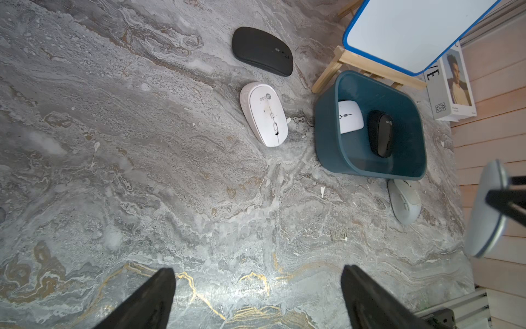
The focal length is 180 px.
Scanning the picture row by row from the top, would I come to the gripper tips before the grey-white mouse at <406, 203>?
No

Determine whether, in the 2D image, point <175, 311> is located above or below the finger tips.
Below

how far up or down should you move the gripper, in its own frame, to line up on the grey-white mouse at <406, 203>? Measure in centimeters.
Down by 14 cm

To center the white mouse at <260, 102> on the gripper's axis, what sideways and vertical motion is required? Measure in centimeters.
Right by 0 cm; up by 5 cm

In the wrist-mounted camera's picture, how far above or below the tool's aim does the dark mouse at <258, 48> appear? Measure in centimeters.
Up by 11 cm

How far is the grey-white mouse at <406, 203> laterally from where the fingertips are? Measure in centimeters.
Right by 30 cm

